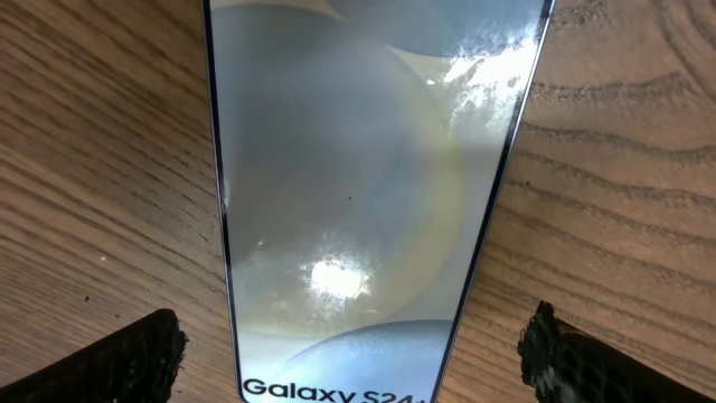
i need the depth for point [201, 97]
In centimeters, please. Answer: 9.5 centimeters
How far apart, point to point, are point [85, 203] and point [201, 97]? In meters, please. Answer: 0.053 meters
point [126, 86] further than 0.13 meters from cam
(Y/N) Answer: N
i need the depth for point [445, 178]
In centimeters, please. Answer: 9.7 centimeters
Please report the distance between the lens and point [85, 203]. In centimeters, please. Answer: 11.1 centimeters
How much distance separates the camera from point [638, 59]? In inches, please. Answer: 3.5 inches
